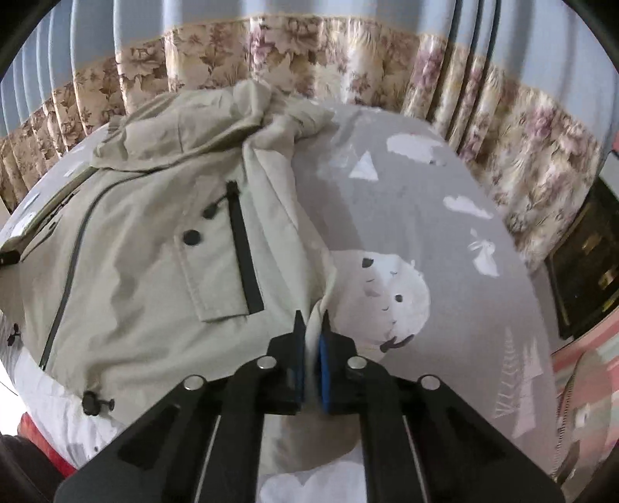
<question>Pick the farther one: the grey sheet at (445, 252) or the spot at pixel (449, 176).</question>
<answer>spot at pixel (449, 176)</answer>
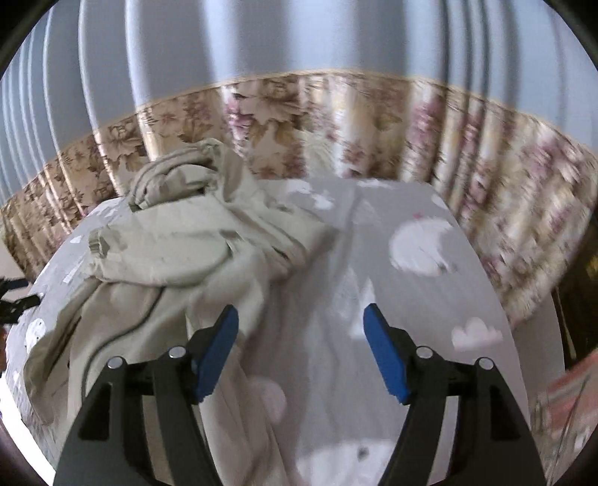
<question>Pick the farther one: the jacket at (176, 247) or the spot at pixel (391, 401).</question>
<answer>jacket at (176, 247)</answer>
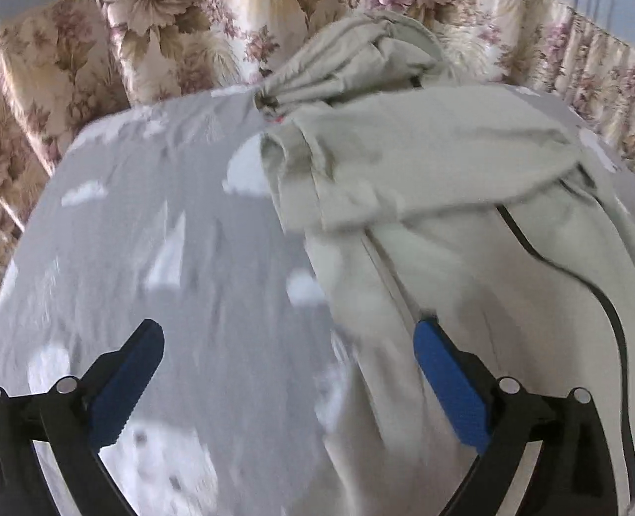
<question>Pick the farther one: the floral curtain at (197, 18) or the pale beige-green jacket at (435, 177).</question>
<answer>floral curtain</answer>
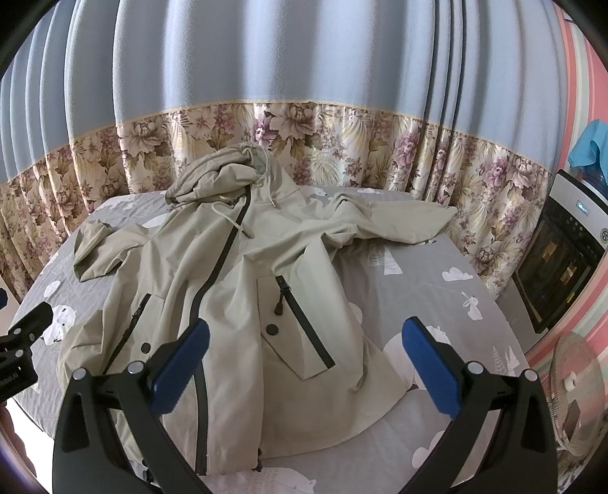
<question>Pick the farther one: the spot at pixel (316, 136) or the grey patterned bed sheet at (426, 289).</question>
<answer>spot at pixel (316, 136)</answer>
